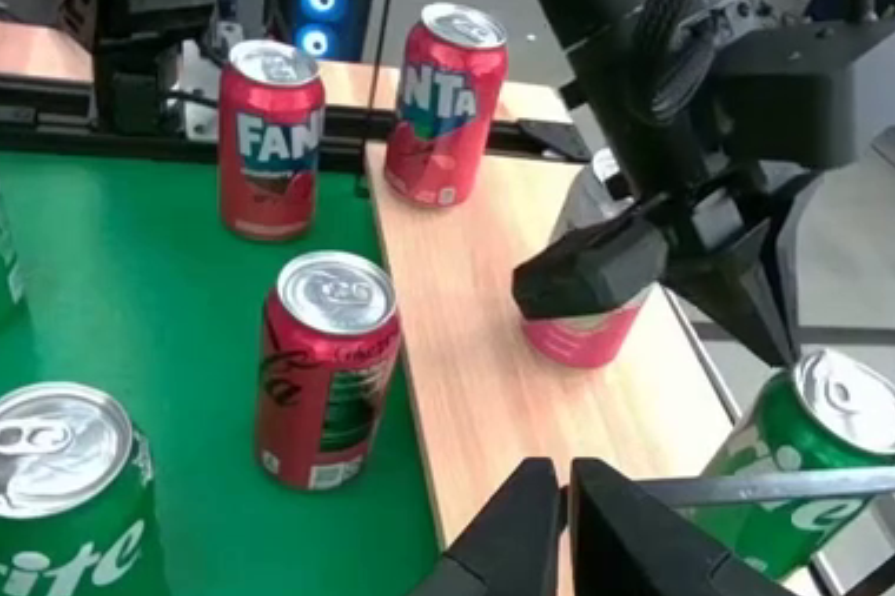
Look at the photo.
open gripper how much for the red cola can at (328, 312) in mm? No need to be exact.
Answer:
around 60 mm
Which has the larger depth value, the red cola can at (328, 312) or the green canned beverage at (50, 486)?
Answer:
the red cola can
